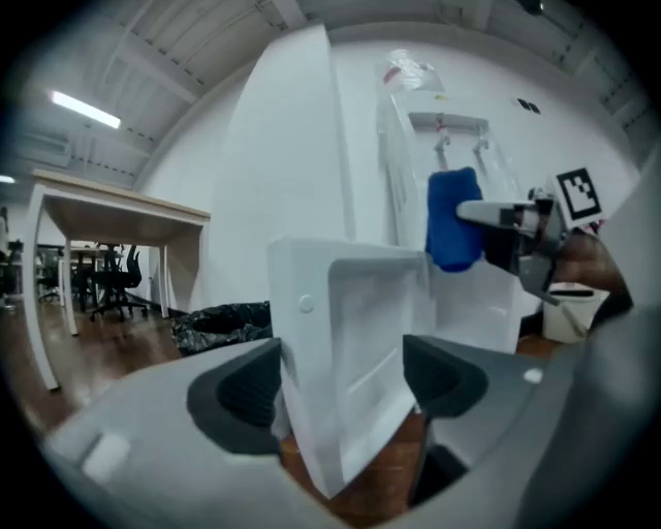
Depth of pixel (426,316) from the viewer, in centimetres? Tell me briefly. Answer: It's 28 centimetres away.
What depth would a depth sensor at the camera report for pixel (432,275), in centimetres? Tell me briefly. Answer: Somewhere near 30 centimetres.
quick q: pixel (340,189) farther from cam than pixel (422,302)? Answer: yes
